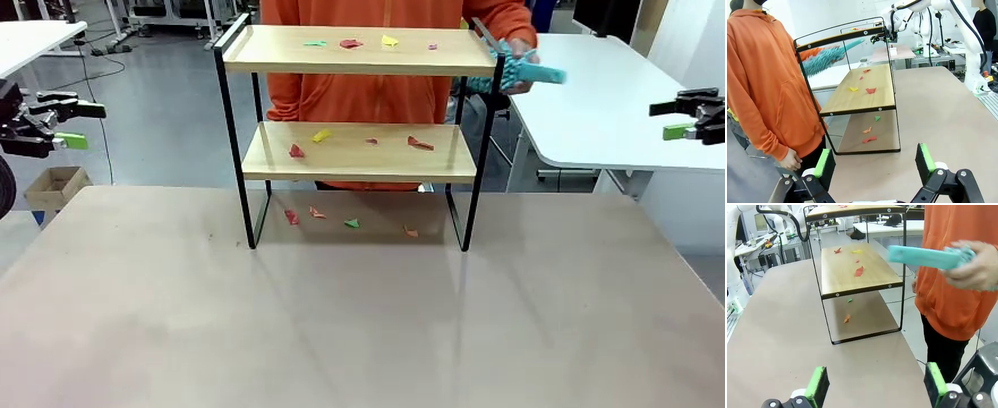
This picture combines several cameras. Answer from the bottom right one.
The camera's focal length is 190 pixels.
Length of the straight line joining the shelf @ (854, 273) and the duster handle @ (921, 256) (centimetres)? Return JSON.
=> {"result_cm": 23.2}
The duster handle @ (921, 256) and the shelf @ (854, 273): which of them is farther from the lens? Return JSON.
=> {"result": "shelf"}
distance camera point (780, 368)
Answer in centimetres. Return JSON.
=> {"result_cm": 44.9}
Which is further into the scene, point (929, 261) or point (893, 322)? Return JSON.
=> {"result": "point (893, 322)"}
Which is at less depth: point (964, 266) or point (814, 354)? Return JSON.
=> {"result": "point (964, 266)"}
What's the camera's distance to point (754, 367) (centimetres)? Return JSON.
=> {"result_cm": 45.0}
